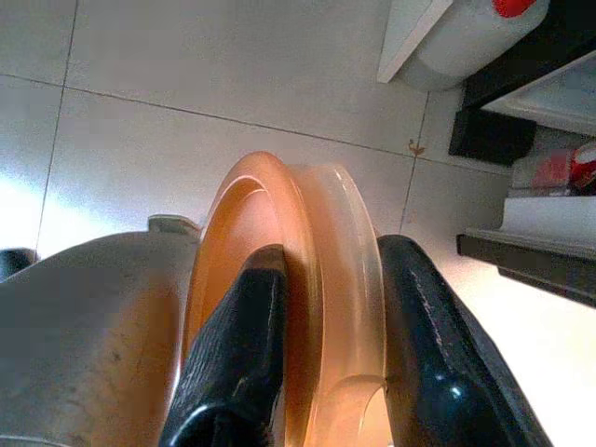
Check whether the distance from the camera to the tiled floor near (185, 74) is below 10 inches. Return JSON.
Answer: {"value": false}
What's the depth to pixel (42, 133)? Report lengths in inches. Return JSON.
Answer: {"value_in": 25.1}
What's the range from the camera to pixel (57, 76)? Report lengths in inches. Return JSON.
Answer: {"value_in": 24.8}
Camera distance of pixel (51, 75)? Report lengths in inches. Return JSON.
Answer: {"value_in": 24.8}
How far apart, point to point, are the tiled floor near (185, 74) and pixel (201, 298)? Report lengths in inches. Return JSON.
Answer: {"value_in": 21.0}
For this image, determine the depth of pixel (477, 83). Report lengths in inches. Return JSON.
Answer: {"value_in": 22.5}
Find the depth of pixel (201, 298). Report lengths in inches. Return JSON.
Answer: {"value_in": 7.8}
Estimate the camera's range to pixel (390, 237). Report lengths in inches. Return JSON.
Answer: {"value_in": 3.5}
